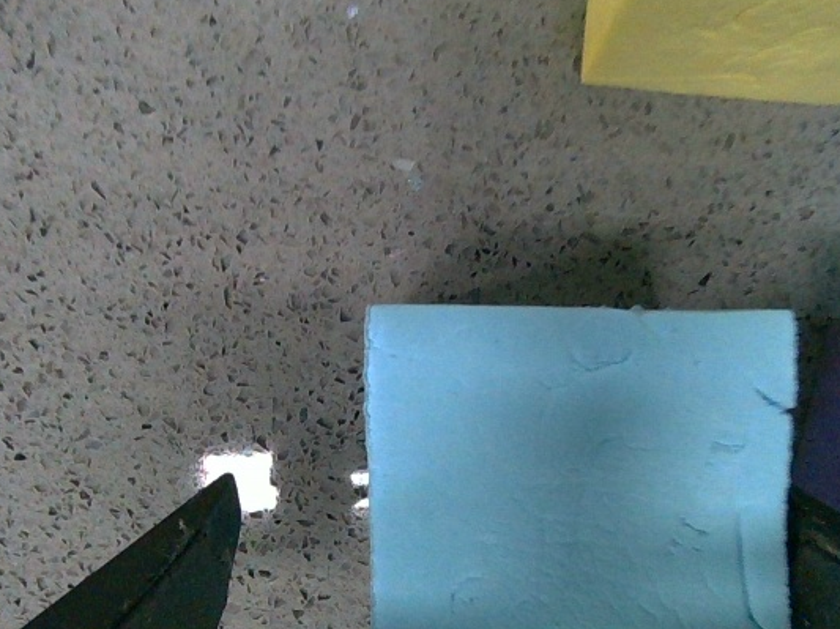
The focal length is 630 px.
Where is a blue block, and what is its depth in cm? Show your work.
Position in the image: (579, 464)
Opposite edges: (371, 513), (785, 513)
Span in the image = 785 - 371 = 414 px
True span ~ 5.5 cm
Distance = focal length * true span / span in the image = 630 * 5.5 / 414 = 8.4 cm
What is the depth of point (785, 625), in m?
0.084
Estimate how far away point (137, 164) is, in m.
0.135
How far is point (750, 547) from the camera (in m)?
0.083
